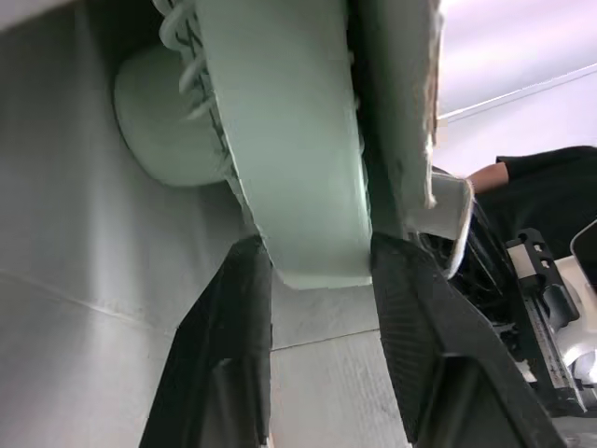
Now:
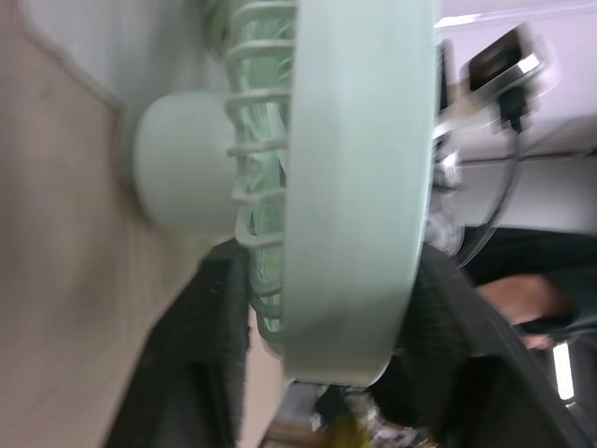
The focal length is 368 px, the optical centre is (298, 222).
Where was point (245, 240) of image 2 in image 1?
moved
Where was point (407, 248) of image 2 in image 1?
moved
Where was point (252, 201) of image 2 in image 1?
moved
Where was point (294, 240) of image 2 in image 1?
moved
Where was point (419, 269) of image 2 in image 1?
on the gripper
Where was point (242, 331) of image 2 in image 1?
on the gripper
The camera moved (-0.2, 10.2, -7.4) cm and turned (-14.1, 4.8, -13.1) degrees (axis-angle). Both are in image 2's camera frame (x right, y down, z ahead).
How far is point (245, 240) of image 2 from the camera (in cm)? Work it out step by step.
Match in image 1: it moved, so can't triangulate
Depth ≈ 7.7 cm
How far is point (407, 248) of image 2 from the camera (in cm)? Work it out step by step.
Match in image 1: it moved, so can't triangulate
Depth ≈ 6.4 cm
